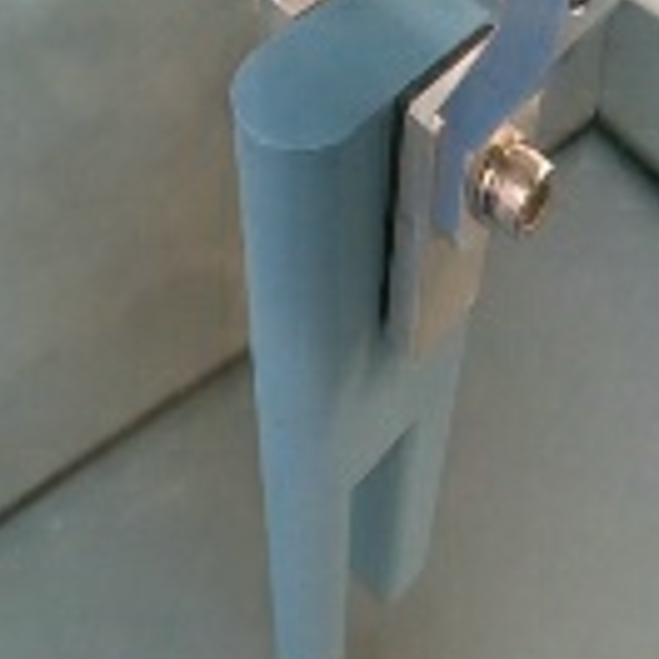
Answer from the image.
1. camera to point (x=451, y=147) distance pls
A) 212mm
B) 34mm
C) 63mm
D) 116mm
D
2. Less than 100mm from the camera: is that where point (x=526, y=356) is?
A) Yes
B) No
B
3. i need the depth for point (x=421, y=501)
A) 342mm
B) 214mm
B
